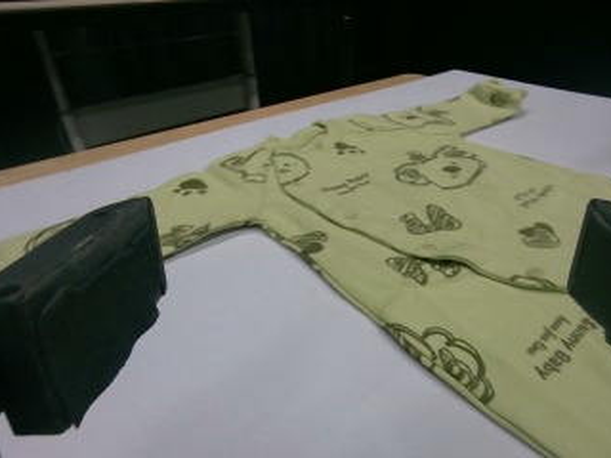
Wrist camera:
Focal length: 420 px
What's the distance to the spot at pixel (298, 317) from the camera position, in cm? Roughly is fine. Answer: 22 cm from the camera.
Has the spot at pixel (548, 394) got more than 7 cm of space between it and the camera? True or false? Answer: true
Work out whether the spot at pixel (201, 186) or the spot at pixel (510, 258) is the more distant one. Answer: The spot at pixel (201, 186) is the more distant one.
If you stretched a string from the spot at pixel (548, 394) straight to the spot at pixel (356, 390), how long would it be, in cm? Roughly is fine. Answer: My estimate is 8 cm.
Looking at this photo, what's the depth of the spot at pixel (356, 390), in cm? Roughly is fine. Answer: 18 cm or so.
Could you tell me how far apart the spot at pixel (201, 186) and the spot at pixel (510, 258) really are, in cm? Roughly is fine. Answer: approx 24 cm
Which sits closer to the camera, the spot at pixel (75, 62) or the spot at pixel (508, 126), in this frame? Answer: The spot at pixel (508, 126) sits closer.
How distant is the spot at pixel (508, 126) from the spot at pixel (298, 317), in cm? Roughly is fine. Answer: That's roughly 36 cm.
